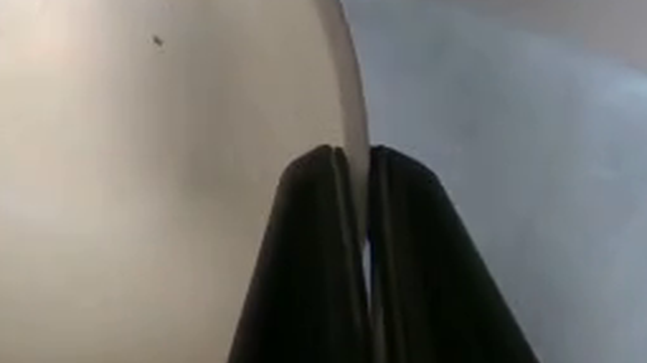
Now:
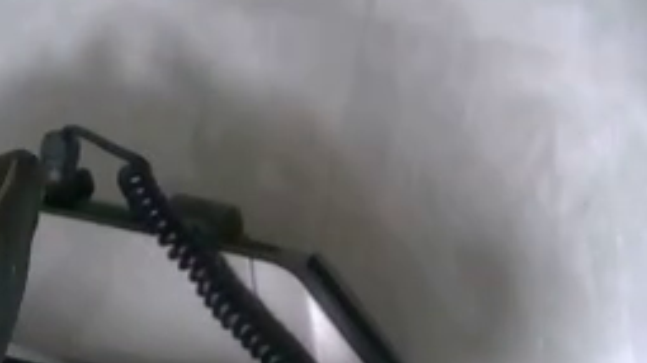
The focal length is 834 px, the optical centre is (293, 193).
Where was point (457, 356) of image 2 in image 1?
out of view
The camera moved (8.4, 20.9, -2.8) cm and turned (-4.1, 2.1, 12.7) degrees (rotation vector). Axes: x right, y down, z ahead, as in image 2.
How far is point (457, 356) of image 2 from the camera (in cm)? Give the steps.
Match in image 1: out of view, so can't triangulate
Depth ≈ 70.5 cm
